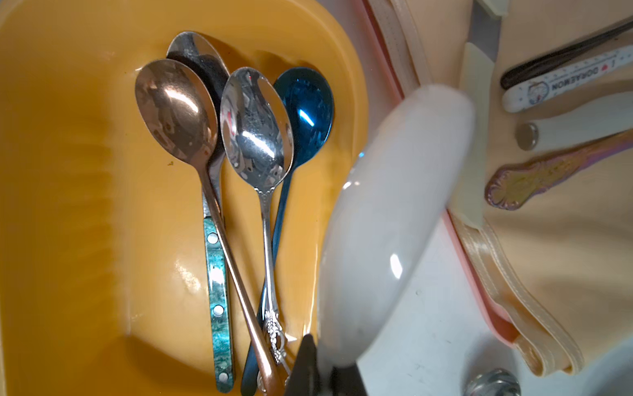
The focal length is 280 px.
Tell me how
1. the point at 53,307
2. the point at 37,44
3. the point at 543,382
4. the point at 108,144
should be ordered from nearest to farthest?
the point at 37,44 → the point at 53,307 → the point at 108,144 → the point at 543,382

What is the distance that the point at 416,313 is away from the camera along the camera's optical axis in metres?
0.198

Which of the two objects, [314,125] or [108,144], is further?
[108,144]

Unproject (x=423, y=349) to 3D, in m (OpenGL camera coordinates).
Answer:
(0.077, -0.102, -0.202)

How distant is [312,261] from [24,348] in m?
0.151

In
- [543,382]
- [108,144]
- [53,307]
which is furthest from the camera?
[543,382]

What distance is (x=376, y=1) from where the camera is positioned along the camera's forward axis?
6.61 inches

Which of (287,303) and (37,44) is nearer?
(37,44)

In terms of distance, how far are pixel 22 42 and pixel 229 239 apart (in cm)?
13.3

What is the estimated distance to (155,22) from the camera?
142 millimetres

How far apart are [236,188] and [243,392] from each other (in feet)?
0.435

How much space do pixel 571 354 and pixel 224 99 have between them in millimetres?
245

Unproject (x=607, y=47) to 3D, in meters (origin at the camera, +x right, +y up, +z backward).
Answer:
(0.180, 0.086, -0.166)

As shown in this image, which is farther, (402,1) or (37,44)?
(402,1)

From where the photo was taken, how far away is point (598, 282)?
0.578 ft

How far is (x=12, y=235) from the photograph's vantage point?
0.132m

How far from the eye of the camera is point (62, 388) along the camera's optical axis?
15.7 cm

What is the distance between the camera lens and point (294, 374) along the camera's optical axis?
0.249ft

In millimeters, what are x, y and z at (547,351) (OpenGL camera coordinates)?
(141, -87, -170)

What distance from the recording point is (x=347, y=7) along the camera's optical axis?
0.168 m

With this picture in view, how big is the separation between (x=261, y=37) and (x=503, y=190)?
17.3 centimetres

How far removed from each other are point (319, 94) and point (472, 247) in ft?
0.455

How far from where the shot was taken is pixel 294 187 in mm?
178
